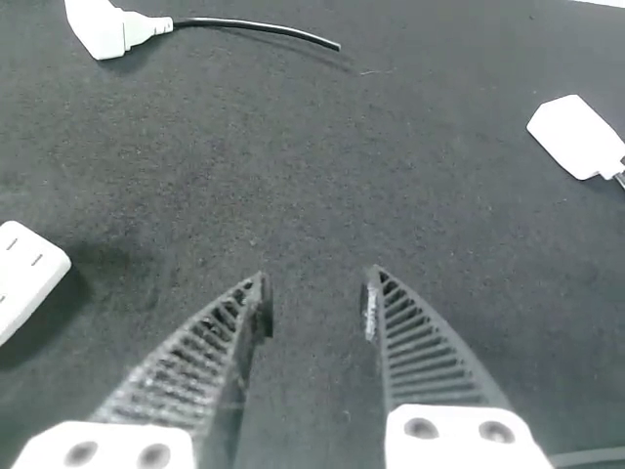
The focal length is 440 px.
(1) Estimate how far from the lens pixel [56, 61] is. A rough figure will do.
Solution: About 29 centimeters.
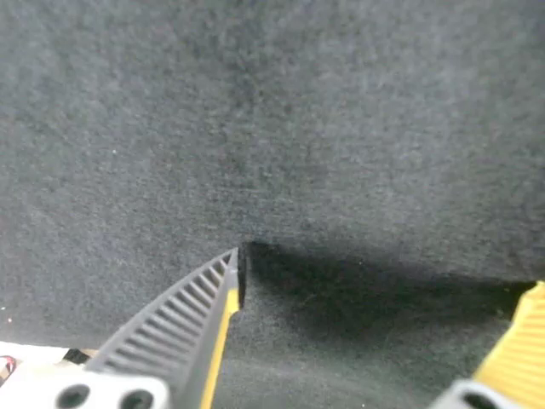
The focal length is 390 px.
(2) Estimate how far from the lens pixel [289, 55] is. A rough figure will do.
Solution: About 12 centimeters.
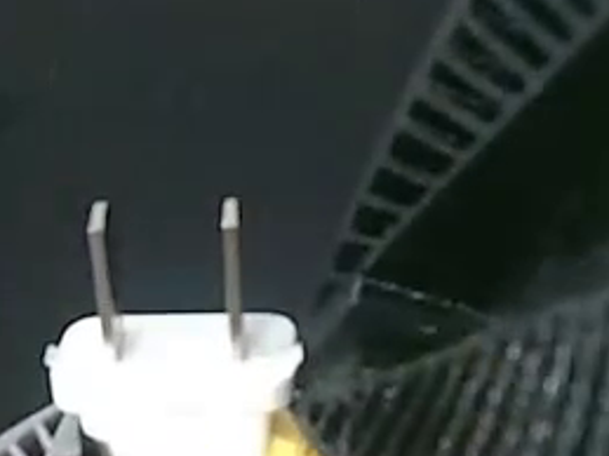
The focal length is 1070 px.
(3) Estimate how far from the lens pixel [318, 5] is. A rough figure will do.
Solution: About 34 centimeters.
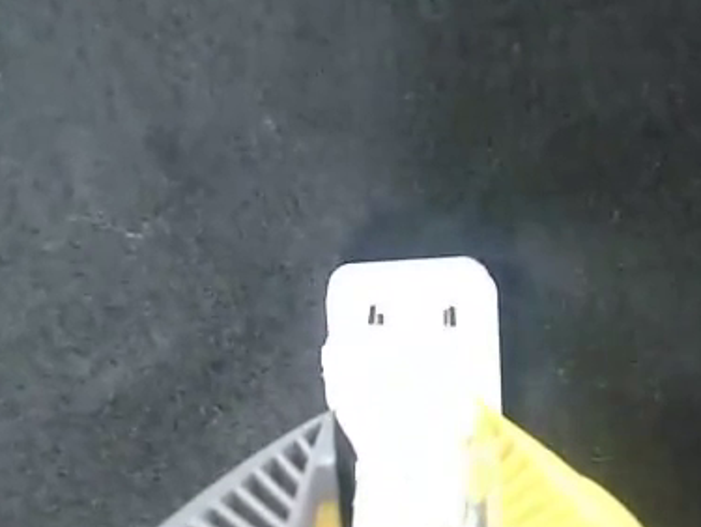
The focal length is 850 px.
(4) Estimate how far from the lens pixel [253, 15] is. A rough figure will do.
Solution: About 15 centimeters.
